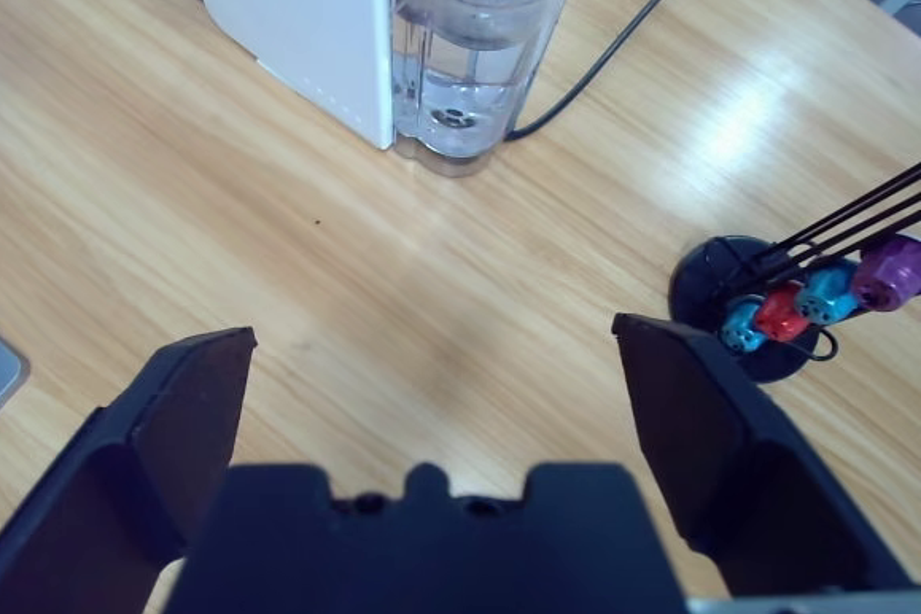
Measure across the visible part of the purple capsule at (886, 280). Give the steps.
True size ≈ 3.3 cm
Opposite edges: (886, 240), (886, 310)
Size in pixels = 310 - 240 = 70 px
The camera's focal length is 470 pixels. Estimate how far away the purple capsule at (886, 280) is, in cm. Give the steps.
Depth = focal length * true size / size in pixels = 470 * 3.3 / 70 = 22.2 cm
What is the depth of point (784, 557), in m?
0.07
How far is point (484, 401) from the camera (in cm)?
32.1
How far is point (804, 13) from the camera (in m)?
0.41
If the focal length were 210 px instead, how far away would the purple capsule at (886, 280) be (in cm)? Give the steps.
Depth = focal length * true size / size in pixels = 210 * 3.3 / 70 = 9.9 cm
